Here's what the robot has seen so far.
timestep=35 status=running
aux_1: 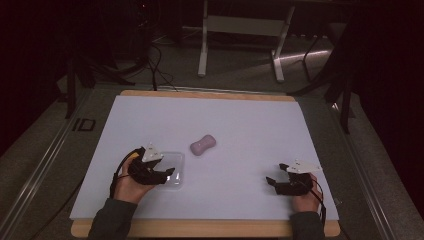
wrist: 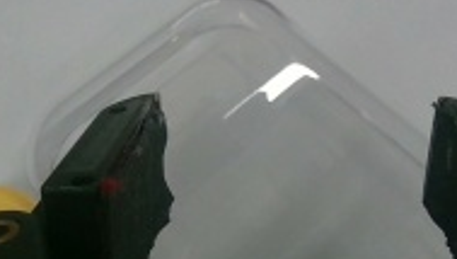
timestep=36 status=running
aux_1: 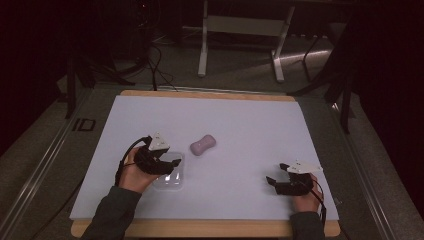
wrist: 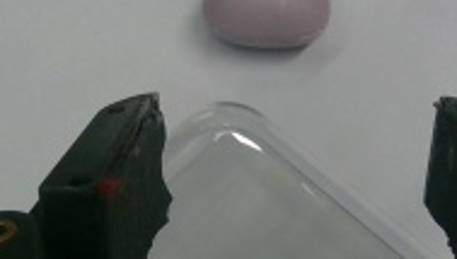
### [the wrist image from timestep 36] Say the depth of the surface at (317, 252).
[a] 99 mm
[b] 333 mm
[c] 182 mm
c

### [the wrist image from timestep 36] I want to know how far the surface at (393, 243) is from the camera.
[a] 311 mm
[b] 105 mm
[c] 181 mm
c

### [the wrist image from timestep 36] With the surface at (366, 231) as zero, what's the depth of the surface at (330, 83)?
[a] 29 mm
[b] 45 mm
a

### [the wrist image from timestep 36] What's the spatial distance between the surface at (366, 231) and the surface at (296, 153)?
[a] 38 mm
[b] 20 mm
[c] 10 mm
a

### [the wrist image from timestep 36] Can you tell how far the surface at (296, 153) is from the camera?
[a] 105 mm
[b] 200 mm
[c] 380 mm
b

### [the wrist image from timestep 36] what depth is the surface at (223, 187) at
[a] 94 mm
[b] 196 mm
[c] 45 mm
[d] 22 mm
b

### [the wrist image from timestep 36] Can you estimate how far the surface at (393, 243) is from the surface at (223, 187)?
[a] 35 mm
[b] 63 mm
b

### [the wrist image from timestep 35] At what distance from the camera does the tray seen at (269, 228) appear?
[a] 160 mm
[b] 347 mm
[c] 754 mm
a

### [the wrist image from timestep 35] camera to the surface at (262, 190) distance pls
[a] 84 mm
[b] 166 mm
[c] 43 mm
b

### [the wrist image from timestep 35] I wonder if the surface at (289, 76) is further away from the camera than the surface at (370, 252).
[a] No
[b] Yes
b

